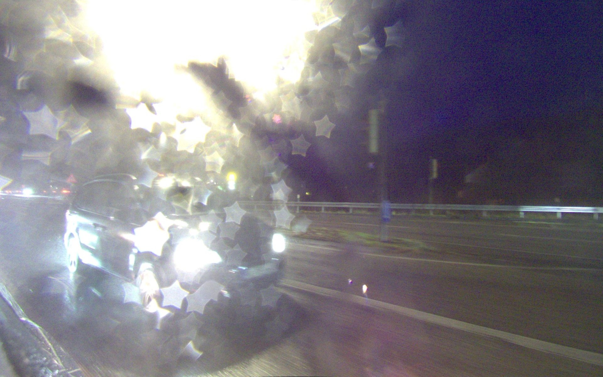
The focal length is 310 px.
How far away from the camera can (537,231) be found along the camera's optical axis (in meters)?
11.1

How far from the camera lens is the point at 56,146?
1034 inches

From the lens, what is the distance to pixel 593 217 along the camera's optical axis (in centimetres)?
1967

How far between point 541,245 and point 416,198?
14.8 m

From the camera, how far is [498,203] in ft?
75.3

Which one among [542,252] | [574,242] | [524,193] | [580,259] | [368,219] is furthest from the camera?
[524,193]

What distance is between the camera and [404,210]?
22.1 meters

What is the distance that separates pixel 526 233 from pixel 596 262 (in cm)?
443

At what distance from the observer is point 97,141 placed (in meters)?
27.8

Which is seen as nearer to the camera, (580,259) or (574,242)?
(580,259)

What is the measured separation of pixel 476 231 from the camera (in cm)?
1132

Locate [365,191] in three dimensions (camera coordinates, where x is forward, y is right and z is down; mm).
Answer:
(26289, 5781, 363)

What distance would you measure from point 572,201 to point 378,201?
12.4m

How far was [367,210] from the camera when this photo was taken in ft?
70.4

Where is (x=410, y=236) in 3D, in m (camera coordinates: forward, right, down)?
(9.99, 3.63, 1.51)

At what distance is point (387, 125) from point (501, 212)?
1851 centimetres

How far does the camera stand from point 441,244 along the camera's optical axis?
843 cm

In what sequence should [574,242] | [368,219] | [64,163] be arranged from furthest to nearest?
[64,163]
[368,219]
[574,242]

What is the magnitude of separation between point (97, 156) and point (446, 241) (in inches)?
1152

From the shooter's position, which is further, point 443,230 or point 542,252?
point 443,230

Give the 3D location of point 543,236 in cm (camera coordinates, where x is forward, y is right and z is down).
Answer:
(996, 784, 150)

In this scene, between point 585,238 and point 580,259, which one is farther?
point 585,238

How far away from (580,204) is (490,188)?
5873 mm
